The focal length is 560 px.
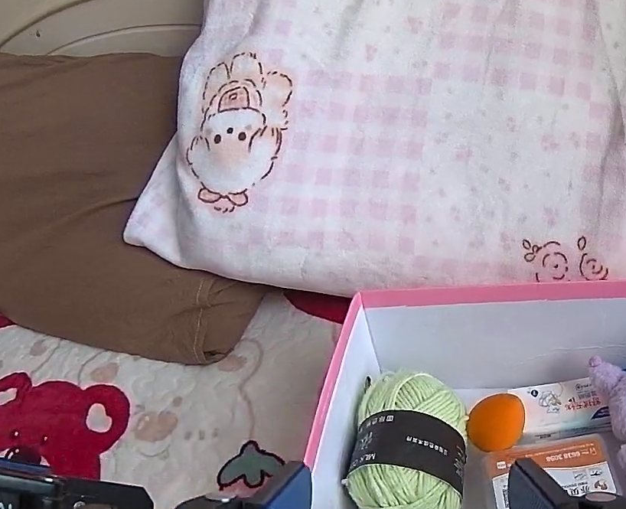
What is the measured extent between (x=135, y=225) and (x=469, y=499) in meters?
0.41

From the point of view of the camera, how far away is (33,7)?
0.71 metres

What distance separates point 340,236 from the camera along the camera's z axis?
1.646 ft

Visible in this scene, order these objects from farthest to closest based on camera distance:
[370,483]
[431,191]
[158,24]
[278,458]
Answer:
[158,24] > [431,191] > [278,458] > [370,483]

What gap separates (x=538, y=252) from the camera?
461 millimetres

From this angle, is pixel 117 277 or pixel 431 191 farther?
pixel 117 277

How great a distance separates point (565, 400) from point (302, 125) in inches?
12.48

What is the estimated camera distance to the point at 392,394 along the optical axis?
367mm

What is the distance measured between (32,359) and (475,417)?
53.4 centimetres

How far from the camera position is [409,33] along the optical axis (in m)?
0.48

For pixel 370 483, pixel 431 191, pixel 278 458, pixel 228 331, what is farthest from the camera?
pixel 228 331

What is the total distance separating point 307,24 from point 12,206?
0.45 m

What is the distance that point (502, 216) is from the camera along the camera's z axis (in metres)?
0.47

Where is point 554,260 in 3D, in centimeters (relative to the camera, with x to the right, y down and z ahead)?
(20.3, 0.1, 45.3)

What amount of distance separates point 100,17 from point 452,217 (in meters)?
0.56

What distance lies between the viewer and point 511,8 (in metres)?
0.46

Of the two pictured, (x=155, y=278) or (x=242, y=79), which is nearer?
(x=242, y=79)

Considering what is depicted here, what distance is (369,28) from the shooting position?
0.48 metres

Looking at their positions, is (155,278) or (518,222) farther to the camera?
(155,278)

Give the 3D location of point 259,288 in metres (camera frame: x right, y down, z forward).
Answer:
(-0.055, 0.035, 0.590)

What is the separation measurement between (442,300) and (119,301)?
13.75 inches

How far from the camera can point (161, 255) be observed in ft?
1.84

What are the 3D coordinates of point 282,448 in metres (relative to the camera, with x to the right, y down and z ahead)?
(-0.028, 0.155, 0.444)
